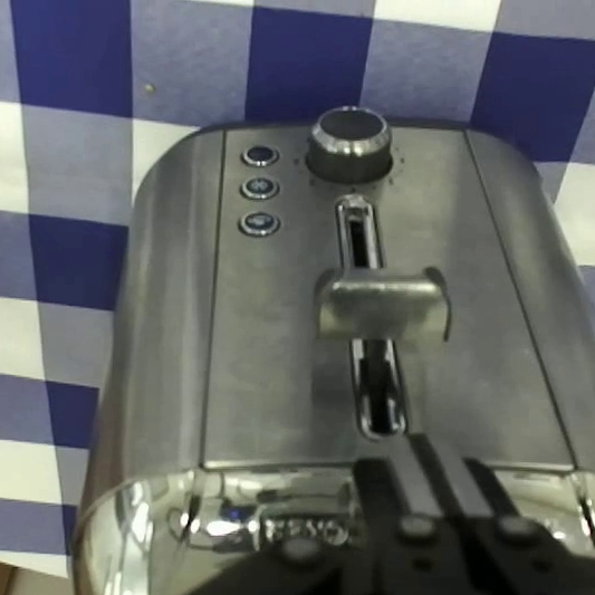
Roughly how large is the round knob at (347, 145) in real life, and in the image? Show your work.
True size ≈ 2.4 cm
Endpoints: (309, 145), (390, 145)
Apparent size = 390 - 309 = 81 px
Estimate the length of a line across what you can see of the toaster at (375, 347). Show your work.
True size ≈ 13.5 cm
Endpoints: (101, 398), (593, 308)
Apparent size = √((593 - 101)² + (398 - 308)²) = 500 px
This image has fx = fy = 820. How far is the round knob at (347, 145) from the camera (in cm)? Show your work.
Distance from the camera = focal length × true size / apparent size = 820 × 2.4 / 81 = 24.3 cm
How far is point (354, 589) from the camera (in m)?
0.122
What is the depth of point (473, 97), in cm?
28.5
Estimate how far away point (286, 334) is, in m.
0.205
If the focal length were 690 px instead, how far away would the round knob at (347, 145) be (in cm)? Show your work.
Distance from the camera = focal length × true size / apparent size = 690 × 2.4 / 81 = 20.4 cm
